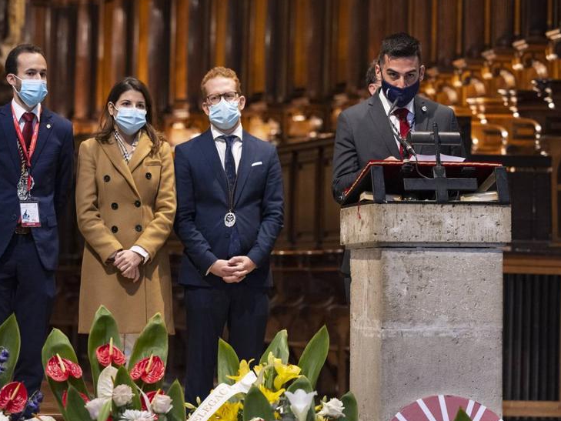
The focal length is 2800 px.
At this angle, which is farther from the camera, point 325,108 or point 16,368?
point 325,108

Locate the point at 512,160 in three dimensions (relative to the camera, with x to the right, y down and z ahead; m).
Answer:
(1.31, -0.28, 15.82)

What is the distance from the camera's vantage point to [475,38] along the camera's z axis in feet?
64.3

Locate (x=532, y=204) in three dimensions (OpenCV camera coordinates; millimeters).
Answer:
(1420, -35, 15801)

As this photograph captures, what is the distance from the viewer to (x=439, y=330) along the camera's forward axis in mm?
8238

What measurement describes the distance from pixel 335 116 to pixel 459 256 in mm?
14202

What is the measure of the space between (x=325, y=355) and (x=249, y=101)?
56.8 feet

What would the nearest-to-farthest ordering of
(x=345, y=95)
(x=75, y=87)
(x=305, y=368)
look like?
(x=305, y=368) → (x=345, y=95) → (x=75, y=87)

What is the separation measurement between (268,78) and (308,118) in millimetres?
1451

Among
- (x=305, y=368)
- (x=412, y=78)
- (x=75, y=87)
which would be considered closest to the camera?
(x=305, y=368)

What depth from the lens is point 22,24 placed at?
90.7 feet

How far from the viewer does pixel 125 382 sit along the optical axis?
7117 millimetres

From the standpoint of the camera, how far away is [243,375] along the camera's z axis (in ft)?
24.7

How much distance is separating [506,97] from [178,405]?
9.61 m

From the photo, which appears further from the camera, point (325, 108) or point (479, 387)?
point (325, 108)

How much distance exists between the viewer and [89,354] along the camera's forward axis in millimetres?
7863

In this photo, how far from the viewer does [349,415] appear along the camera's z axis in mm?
7380

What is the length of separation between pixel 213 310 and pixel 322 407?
2872mm

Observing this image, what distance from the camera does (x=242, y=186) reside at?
10.6 m

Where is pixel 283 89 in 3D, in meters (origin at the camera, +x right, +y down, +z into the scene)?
(0.03, -1.04, 24.11)

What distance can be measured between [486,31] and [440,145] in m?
11.4

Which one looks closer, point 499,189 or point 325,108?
point 499,189

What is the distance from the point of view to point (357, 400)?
28.1 feet
